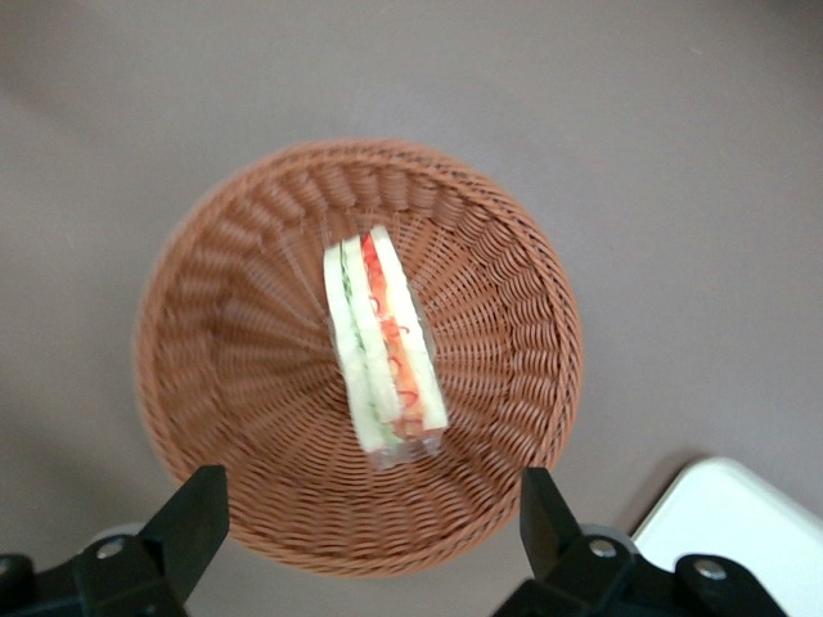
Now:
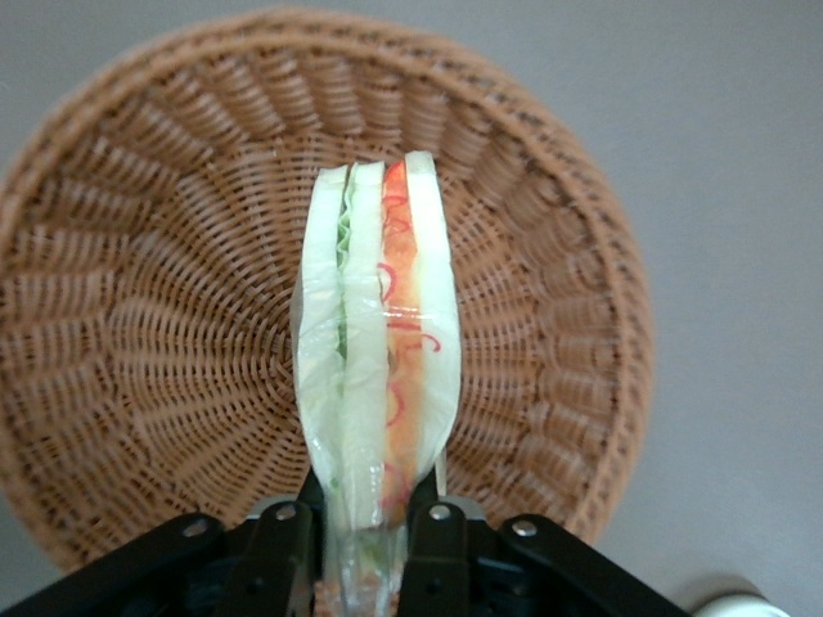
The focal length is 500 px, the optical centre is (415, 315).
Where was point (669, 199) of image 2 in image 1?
[569, 196]
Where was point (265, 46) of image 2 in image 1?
[289, 172]
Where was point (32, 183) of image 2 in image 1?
[165, 284]
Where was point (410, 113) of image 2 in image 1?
[383, 187]
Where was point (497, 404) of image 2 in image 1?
[487, 361]
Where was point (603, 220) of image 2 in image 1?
[520, 223]
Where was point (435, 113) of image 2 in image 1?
[399, 183]
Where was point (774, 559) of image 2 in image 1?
[714, 429]
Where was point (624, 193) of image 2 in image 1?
[538, 199]
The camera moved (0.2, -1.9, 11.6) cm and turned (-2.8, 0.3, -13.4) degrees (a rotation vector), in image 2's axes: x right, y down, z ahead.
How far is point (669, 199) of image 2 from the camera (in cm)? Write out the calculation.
In image 1: (569, 196)
Lens distortion: small
With the camera's turn undone = (569, 196) rotated by (2.8, -0.3, 13.4) degrees = (594, 210)
Shift in x = 594 − 669 = -75 px
Pixels from centre = 594 − 415 = 179 px
Depth = (focal length × move right − pixels from centre × move ahead) / shift = (500 × 0.2 − 179 × 11.6) / (-75) = (100 − 2076.4) / (-75) = -1976.4 / (-75) = 26.4 cm
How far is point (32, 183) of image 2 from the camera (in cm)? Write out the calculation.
In image 1: (165, 284)
Lens distortion: small
With the camera's turn undone = (165, 284) rotated by (2.8, -0.3, 13.4) degrees = (177, 201)
Shift in x = 177 − 32 = 145 px
Pixels from centre = 177 − 415 = -238 px
Depth = (focal length × move right − pixels from centre × move ahead) / shift = (500 × 0.2 − (-238) × 11.6) / 145 = (100 − (-2760.8)) / 145 = 2860.8 / 145 = 19.7 cm
